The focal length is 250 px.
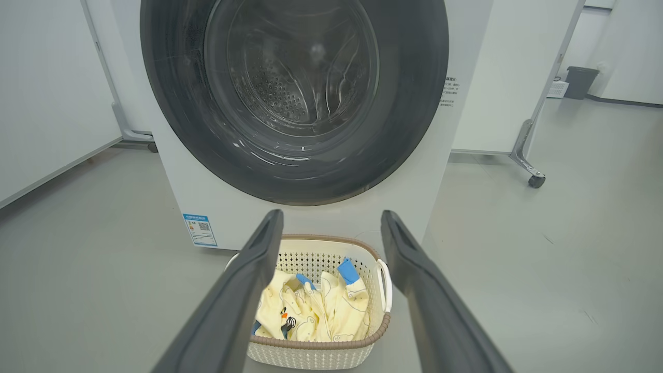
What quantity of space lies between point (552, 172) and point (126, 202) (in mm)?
1716

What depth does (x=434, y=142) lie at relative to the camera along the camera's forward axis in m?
0.45

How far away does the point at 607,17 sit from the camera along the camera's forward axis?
2346mm

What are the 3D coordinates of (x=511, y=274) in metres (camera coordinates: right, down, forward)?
(0.464, 0.242, 0.641)

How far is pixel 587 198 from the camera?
3.113 feet

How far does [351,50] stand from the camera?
1.323ft

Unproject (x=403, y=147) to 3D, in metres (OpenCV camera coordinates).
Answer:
(0.121, -0.054, 0.422)

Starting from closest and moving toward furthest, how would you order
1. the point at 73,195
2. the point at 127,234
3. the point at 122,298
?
the point at 122,298
the point at 127,234
the point at 73,195

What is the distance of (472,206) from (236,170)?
0.79 meters

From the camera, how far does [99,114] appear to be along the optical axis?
1.05 m

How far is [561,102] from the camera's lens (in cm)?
233.6

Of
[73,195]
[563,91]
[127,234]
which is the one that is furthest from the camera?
[563,91]

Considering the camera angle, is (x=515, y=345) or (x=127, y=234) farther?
(x=127, y=234)

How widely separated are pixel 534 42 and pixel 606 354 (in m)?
0.96

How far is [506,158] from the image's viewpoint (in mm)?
1227

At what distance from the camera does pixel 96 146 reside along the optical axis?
105.0 cm

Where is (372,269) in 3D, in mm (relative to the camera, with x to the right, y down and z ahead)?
(83, 177, 506)

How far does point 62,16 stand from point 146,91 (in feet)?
2.88

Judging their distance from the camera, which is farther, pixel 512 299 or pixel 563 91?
pixel 563 91

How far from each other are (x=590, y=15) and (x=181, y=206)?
12.724 ft

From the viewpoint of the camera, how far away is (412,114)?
1.303 feet

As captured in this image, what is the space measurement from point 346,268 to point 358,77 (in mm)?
359
